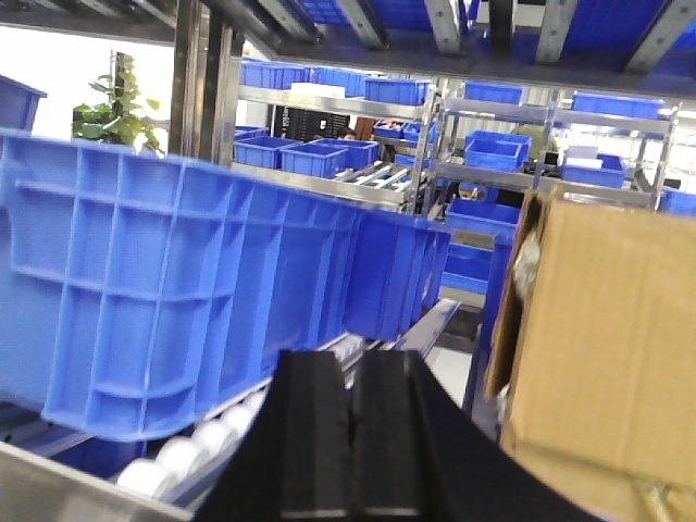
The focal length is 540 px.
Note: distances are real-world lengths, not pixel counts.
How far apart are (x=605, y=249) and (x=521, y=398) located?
10.5 centimetres

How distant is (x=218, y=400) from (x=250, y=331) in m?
0.065

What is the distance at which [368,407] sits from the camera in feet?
0.318

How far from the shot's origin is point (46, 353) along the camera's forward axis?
0.319 m

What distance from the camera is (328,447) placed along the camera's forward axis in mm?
84

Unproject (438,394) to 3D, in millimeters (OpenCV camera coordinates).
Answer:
(17, 27, 97)

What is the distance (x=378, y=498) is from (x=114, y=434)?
0.267m

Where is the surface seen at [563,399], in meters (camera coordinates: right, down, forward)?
(0.133, 0.094, 0.336)

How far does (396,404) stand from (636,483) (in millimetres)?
301

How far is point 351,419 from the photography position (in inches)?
3.72

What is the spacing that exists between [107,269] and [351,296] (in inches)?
16.86

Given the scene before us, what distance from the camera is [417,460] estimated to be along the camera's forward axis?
86mm

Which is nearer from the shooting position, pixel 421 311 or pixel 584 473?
pixel 584 473

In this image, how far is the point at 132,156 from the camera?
29.0cm

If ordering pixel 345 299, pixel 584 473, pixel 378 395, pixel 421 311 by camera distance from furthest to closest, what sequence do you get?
pixel 421 311 → pixel 345 299 → pixel 584 473 → pixel 378 395

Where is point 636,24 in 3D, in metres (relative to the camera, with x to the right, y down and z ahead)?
(0.426, -0.326, 0.805)

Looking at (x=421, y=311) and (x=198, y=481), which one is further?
(x=421, y=311)

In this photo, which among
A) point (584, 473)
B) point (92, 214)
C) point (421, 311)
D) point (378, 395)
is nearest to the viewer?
point (378, 395)

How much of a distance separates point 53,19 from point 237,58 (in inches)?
19.96

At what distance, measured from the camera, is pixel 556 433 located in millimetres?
337

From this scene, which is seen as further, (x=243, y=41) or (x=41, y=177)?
(x=243, y=41)

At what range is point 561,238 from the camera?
33.8cm

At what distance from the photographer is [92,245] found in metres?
0.307
